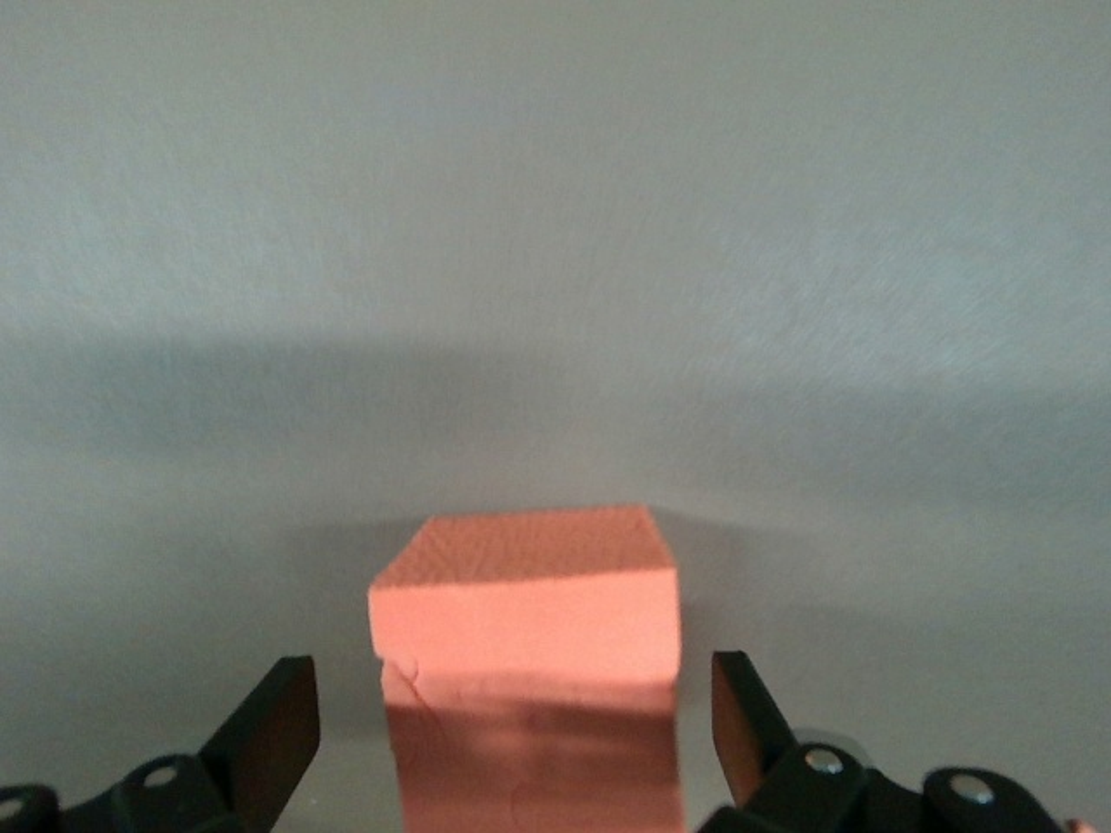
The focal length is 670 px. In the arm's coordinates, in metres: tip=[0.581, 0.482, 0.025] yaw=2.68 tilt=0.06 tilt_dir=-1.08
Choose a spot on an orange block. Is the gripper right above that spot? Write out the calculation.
Orange block: pixel (526, 599)
Going straight down, the gripper lands at: (515, 663)
Offset right in the picture ≈ 0.006 m
Offset up in the picture ≈ 0.028 m
Picture right, in the arm's axes = (cos(yaw), sin(yaw)) = (cos(2.68), sin(2.68)) = (-0.895, 0.445)
Picture up, in the arm's axes = (-sin(yaw), cos(yaw)) = (-0.445, -0.895)
Move = offset right × picture right + offset up × picture up = 0.006 × (-0.895, 0.445) + 0.028 × (-0.445, -0.895) = (-0.018, -0.022) m
Target = tip + move = (0.581, 0.482) + (-0.018, -0.022) = (0.563, 0.460) m
Distance to move = √((-0.018)² + (-0.022)²) = 0.028 m
Lined up (within 0.02 m)? 0.028 ≥ 0.02, so no
